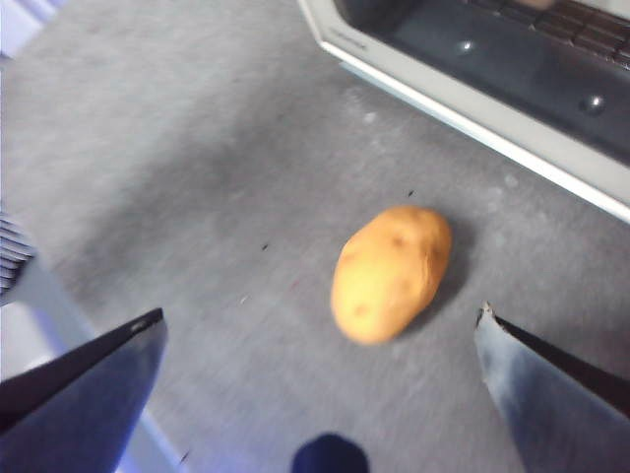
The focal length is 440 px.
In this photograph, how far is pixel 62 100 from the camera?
0.516 metres

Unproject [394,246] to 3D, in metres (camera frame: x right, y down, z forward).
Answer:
(0.043, 0.007, 0.266)

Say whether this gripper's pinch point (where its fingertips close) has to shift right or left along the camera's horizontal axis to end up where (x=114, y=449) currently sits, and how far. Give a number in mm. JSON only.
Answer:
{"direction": "left", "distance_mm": 48}

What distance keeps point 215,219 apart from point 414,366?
20.6 centimetres

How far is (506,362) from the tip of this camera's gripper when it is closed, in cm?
5.1

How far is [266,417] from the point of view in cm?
30.9

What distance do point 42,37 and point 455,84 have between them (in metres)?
0.566

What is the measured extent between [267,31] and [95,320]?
0.319 m

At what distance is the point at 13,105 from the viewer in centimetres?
54.6

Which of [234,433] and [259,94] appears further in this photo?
[259,94]

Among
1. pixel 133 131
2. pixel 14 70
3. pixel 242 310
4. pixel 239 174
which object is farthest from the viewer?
pixel 14 70

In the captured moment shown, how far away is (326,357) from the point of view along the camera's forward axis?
311 mm

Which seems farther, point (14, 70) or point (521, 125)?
point (14, 70)

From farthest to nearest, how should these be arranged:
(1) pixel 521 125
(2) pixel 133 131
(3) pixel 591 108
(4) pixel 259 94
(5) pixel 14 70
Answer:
(5) pixel 14 70 → (2) pixel 133 131 → (4) pixel 259 94 → (1) pixel 521 125 → (3) pixel 591 108

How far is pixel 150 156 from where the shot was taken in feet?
1.436

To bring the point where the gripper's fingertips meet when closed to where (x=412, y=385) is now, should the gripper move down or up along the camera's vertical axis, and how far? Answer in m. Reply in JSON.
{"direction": "down", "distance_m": 0.071}

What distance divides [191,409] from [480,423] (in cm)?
20.2

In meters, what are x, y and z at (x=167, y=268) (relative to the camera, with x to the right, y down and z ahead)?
(-0.133, 0.029, 0.382)

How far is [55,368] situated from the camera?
9.2 cm

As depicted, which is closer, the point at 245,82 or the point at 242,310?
the point at 242,310

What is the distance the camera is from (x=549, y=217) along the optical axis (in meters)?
0.296

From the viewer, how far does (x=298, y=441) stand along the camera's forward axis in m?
0.297

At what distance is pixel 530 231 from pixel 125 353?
268mm

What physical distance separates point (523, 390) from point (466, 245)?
209 mm

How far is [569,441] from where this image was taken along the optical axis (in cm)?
9.2

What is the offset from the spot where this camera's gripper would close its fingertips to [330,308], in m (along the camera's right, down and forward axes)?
(0.005, 0.028, 0.189)

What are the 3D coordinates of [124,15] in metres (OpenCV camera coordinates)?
(-0.240, -0.266, 0.539)
